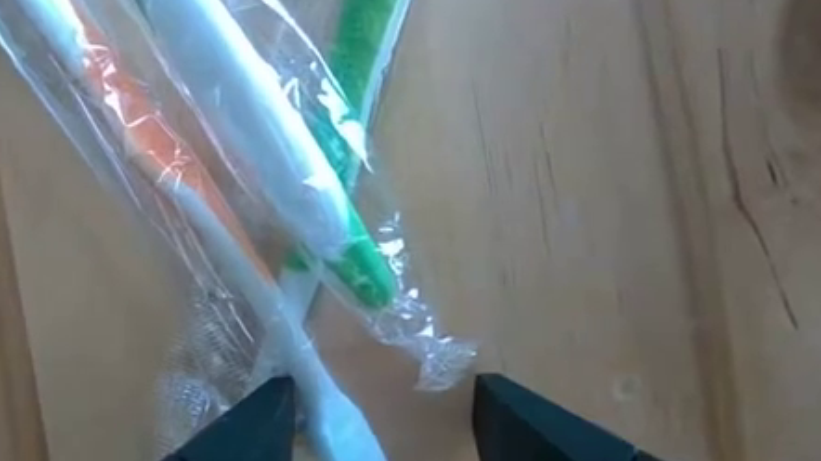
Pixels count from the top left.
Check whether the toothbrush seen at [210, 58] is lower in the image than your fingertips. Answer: No.
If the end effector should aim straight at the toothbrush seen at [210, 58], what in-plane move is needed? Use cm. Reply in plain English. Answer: Just 3.3 centimeters to the left and 5.7 centimeters up.
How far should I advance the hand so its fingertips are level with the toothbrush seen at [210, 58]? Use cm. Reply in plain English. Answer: Estimated 1.7 centimeters.
